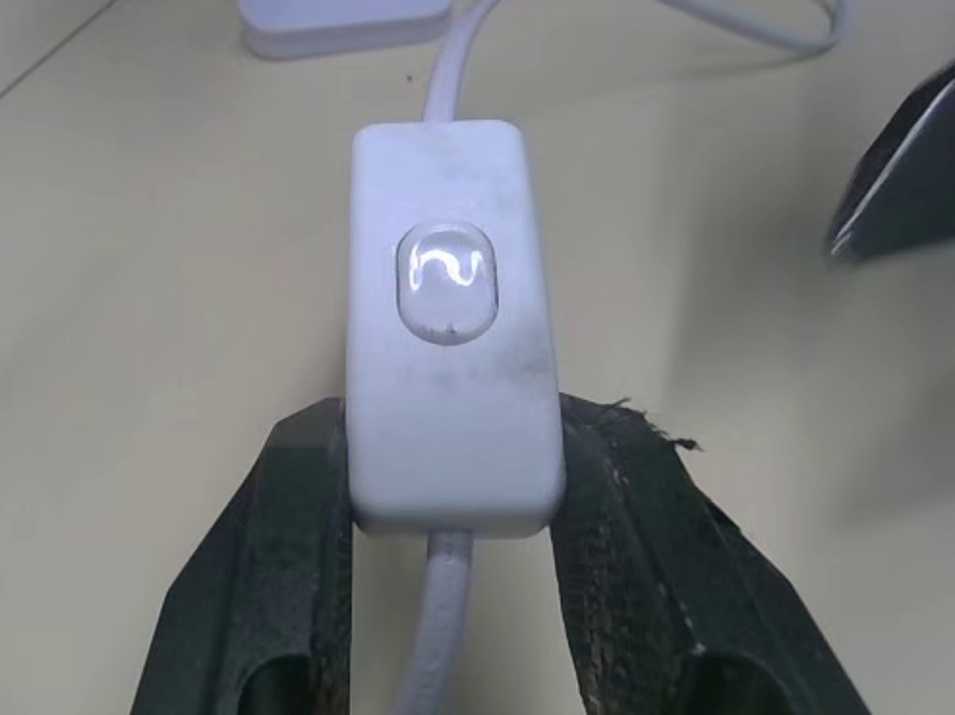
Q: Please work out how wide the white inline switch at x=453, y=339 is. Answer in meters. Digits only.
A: 0.023
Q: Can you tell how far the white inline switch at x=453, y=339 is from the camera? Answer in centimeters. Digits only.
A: 8.5
